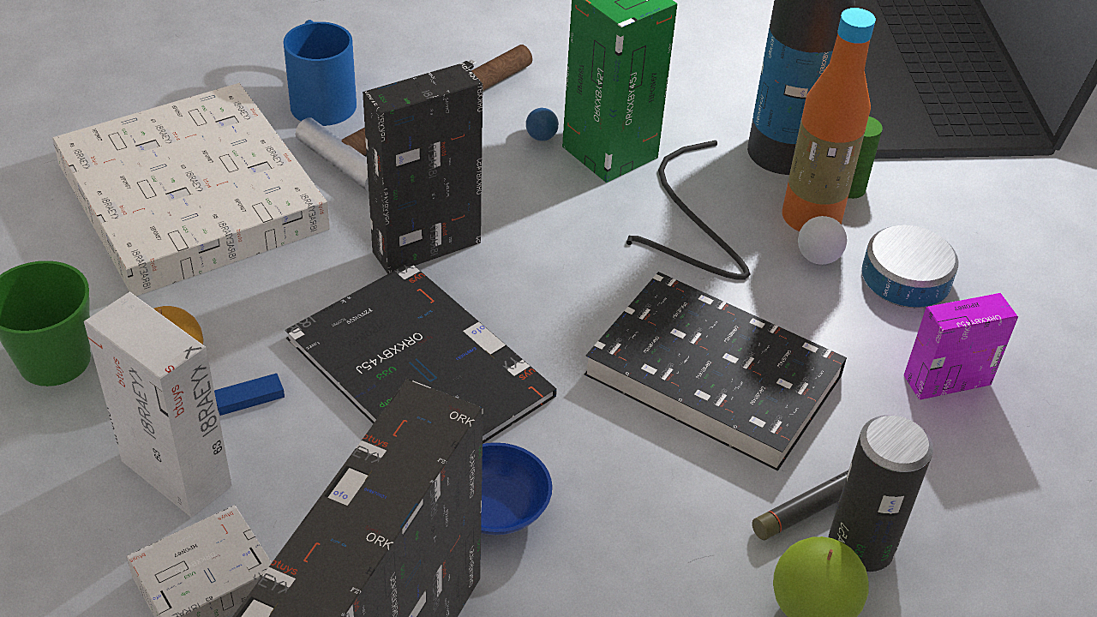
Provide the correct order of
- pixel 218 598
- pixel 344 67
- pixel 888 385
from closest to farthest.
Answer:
pixel 218 598
pixel 888 385
pixel 344 67

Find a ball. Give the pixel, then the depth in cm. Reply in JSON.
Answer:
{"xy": [542, 124], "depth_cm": 143.6}

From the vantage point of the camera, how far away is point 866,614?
106.8 centimetres

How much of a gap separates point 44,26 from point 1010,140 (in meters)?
1.065

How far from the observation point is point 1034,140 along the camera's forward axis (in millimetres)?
1479

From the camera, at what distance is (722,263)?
1340 mm

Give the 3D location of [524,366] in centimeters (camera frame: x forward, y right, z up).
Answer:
(121.9, -2.1, -5.0)

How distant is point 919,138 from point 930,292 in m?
0.249

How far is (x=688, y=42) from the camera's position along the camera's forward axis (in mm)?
1601

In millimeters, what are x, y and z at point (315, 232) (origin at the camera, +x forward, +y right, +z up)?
(1342, -223, 73)

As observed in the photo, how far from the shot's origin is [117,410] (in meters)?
1.080

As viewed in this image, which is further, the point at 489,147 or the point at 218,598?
the point at 489,147

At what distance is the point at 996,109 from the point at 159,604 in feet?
3.316

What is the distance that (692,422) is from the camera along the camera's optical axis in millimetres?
1189

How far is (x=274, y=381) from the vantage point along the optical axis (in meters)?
1.194

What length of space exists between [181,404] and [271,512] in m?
0.137

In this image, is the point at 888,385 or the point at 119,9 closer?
the point at 888,385

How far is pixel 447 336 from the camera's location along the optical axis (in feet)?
4.068

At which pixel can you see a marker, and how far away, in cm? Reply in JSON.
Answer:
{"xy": [799, 507], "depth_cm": 111.4}
